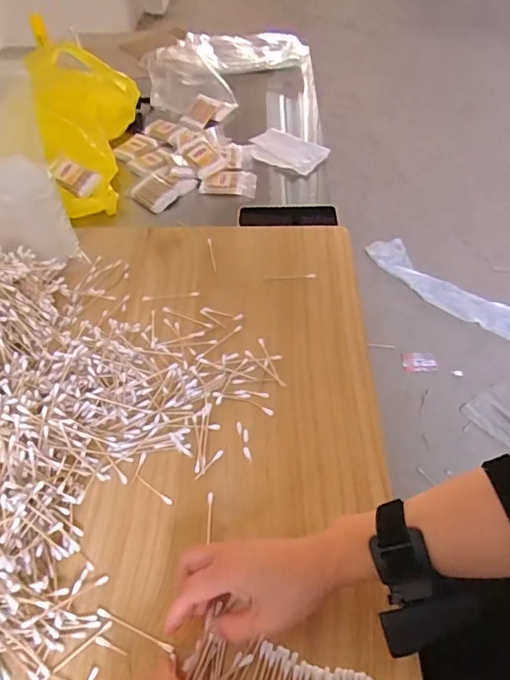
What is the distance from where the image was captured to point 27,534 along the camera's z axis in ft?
1.32

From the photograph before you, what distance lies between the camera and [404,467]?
3.394ft

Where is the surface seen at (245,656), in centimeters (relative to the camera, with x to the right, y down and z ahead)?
(-0.7, 24.1, 34.5)

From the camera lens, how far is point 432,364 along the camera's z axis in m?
1.23

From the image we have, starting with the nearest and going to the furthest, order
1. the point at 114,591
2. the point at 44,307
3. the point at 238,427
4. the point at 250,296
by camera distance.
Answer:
1. the point at 114,591
2. the point at 238,427
3. the point at 44,307
4. the point at 250,296

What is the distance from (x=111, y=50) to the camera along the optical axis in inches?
57.60

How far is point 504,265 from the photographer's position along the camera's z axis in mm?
1508

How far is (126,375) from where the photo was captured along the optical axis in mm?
530

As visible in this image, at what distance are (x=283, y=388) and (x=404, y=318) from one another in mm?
905

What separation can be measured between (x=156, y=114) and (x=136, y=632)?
3.482 ft

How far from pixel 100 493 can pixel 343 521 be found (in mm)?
236

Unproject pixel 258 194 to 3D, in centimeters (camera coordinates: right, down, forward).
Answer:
(0.7, -26.9, 92.4)

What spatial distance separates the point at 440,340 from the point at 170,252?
2.798 ft

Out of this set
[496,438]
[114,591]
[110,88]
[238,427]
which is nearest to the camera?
[114,591]

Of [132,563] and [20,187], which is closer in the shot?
[132,563]

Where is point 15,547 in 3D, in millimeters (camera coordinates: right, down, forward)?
(-204, 177, 395)

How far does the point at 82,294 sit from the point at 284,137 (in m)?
0.58

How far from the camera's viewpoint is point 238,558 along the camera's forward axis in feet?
1.15

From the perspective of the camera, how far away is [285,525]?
16.89 inches

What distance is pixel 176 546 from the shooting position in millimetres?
418

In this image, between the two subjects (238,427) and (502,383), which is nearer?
(238,427)

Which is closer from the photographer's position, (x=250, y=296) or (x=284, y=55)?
(x=250, y=296)

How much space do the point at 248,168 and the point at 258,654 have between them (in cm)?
81.3
